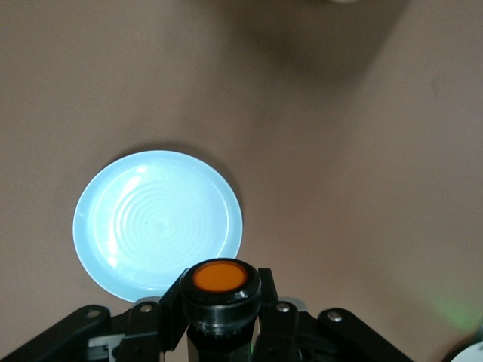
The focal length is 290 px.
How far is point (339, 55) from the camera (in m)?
0.348
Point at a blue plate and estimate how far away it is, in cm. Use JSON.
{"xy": [136, 226], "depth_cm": 33.6}
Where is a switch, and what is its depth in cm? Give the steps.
Position in the image: (219, 280)
Edge pixels: (183, 297), (260, 297)
Size in pixels = 260 − 183 = 77 px
Real size ≈ 3.2 cm
Depth = focal length × real size ÷ size in pixels = 290 × 3.2 ÷ 77 = 12.1 cm
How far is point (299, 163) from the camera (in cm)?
36.7
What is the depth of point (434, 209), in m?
0.424
